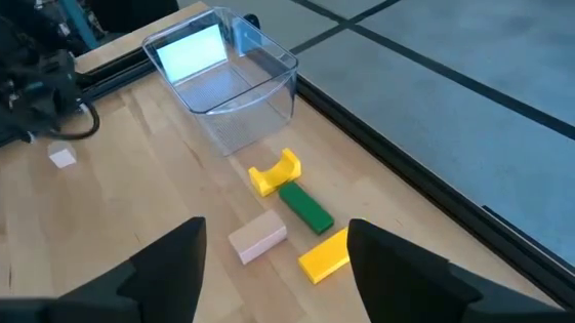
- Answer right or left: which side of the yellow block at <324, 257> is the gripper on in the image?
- left
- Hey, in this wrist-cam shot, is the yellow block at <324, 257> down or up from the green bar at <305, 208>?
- down
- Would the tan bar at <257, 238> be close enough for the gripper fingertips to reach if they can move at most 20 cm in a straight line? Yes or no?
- no
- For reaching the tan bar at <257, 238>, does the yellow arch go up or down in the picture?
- down
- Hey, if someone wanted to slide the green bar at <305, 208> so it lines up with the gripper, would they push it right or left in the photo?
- left
